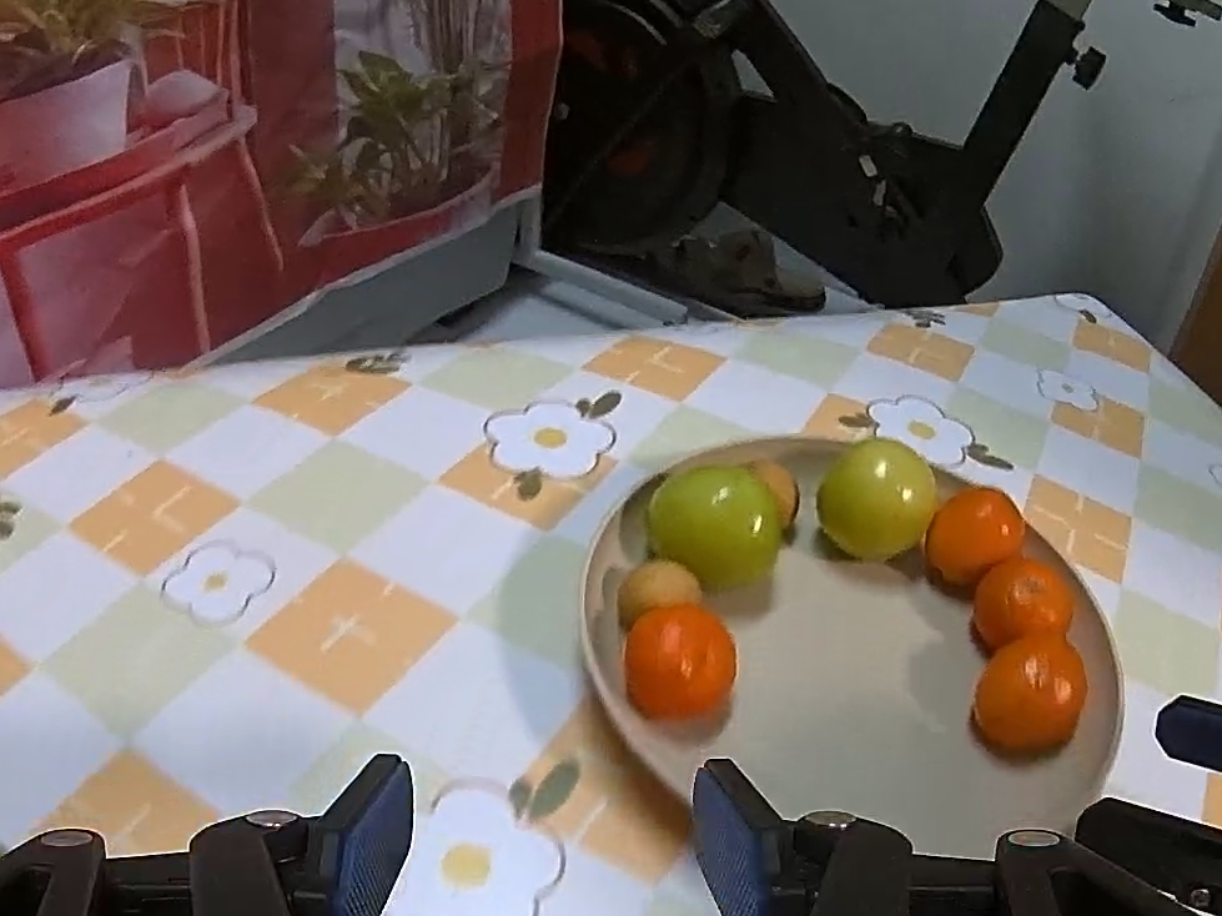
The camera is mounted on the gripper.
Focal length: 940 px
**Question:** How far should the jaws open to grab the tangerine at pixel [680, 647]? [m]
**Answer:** Just about 0.035 m.

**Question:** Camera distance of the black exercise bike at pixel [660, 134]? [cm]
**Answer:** Estimated at 123.7 cm.

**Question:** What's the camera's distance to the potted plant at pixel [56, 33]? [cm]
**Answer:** I'd say 61.0 cm.

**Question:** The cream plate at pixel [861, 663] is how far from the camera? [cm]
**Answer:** 31.6 cm, roughly.

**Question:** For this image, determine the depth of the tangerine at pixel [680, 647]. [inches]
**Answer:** About 11.1 in from the camera.

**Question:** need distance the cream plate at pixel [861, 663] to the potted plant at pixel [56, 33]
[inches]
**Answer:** Just about 30.1 in.

